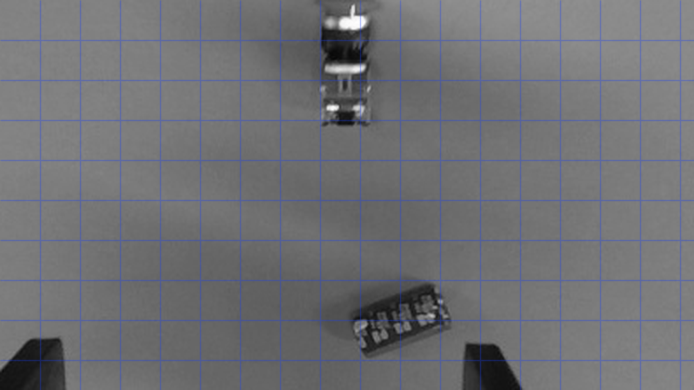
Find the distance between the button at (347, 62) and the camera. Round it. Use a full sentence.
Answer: In camera coordinates, the button at (347, 62) has a depth of 16 inches.
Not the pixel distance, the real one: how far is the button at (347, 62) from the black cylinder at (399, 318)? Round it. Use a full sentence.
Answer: The vector from the button at (347, 62) to the black cylinder at (399, 318) has a length of 7 inches.
